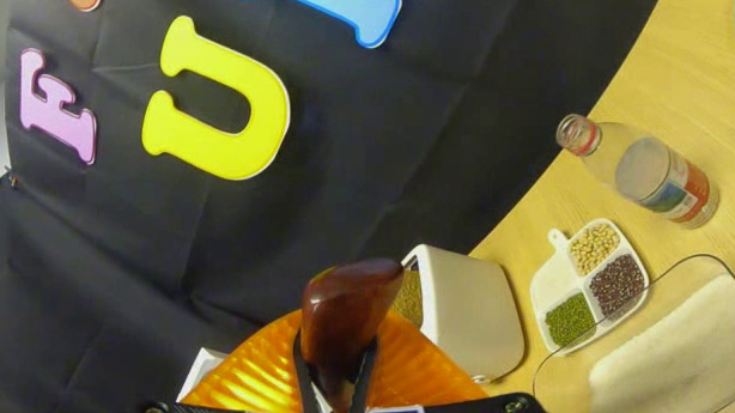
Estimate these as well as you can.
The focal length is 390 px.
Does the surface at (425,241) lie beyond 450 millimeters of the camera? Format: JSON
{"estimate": true}
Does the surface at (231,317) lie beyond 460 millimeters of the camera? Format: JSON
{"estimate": true}
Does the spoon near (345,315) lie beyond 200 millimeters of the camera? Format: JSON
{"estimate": false}
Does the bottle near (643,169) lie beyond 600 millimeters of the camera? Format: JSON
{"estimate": false}
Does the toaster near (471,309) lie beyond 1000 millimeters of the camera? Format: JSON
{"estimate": false}
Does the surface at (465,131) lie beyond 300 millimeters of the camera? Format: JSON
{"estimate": true}
